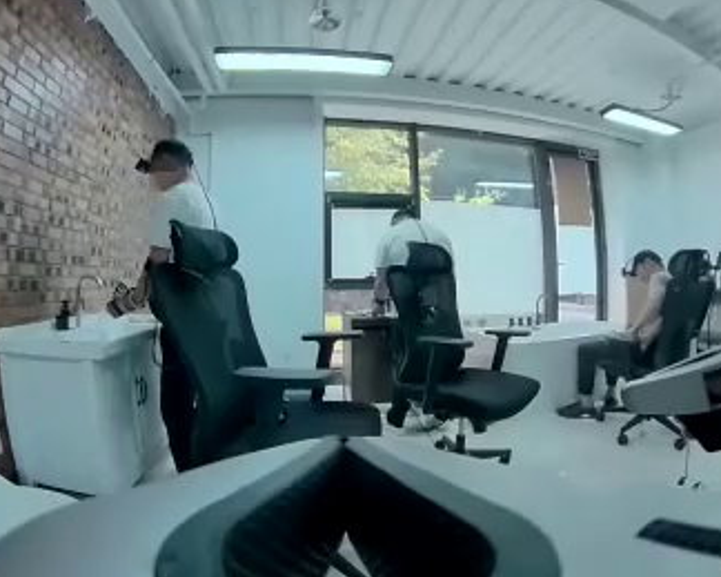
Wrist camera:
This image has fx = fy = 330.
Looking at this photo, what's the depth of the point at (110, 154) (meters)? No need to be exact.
~1.6 metres
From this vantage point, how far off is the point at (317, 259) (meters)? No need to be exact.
~3.0 metres
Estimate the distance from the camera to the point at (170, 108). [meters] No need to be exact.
~2.4 metres
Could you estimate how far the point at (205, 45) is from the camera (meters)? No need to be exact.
~1.9 metres
